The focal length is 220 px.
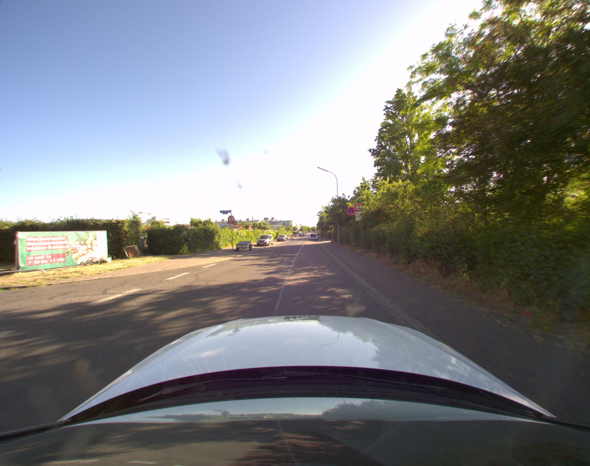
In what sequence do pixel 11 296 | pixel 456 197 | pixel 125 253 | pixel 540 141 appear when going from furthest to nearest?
pixel 125 253 > pixel 11 296 > pixel 456 197 > pixel 540 141

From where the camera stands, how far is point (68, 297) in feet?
19.4

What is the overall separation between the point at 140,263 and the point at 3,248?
502 inches

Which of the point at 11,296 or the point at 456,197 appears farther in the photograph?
the point at 11,296

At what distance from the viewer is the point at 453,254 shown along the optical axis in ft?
18.4

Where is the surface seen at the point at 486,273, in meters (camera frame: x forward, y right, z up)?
(4.57, 3.88, -0.85)

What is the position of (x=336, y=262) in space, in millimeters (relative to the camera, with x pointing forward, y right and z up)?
(11011, 1862, -1538)

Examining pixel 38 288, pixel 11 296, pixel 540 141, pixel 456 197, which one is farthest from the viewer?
pixel 38 288

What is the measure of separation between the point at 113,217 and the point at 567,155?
20.0 meters

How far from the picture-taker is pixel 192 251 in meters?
18.1

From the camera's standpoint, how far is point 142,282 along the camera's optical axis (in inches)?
310

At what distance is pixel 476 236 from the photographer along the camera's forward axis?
4735 millimetres

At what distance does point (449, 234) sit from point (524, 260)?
75.6 inches

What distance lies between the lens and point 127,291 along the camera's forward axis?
21.1ft

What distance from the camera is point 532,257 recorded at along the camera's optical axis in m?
3.64

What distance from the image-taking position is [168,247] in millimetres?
16899

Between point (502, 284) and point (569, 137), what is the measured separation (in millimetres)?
2553

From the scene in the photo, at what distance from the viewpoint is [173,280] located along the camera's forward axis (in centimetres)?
788

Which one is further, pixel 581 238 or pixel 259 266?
pixel 259 266

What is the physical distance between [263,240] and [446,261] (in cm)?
2576

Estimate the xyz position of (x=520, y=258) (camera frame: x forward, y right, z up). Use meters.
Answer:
(3.85, 3.85, -0.46)

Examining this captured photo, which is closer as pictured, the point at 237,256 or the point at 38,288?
the point at 38,288

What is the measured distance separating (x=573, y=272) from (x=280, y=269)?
782cm
